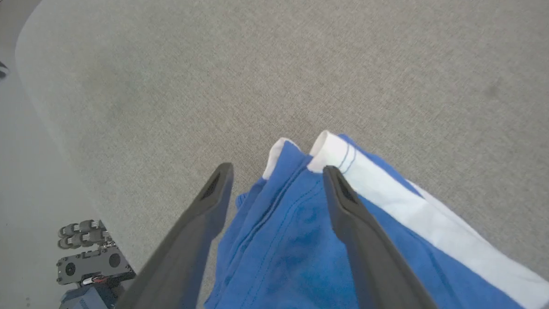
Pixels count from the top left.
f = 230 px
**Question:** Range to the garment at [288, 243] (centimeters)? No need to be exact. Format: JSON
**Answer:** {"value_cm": 15}

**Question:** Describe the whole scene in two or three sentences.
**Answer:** A blue cloth item with white edging lies on a plain grey-beige surface at the bottom of the view. Two dark gripper fingers reach in over it from the bottom edge. A metal mechanical part with round holes shows in the lower left corner, against a pale grey area.

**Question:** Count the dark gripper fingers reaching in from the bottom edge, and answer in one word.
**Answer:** Two

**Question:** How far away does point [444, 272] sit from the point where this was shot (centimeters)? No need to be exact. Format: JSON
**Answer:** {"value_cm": 14}

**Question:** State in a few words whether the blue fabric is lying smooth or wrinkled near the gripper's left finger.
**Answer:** Wrinkled and bunched

